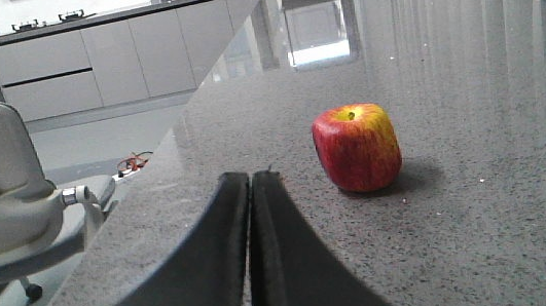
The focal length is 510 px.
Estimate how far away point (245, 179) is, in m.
0.118
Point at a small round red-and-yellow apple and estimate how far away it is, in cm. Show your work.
Pixel: (356, 142)
Edge pixels: (345, 106), (370, 190)
Apparent size = √((370 − 345)² + (190 − 106)²) = 88 px
Physical size ≈ 7.4 cm
Distance from the camera = focal length × physical size ÷ apparent size = 510 × 7.4 ÷ 88 = 42.9 cm
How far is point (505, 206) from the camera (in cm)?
36.1
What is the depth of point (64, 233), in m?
1.384
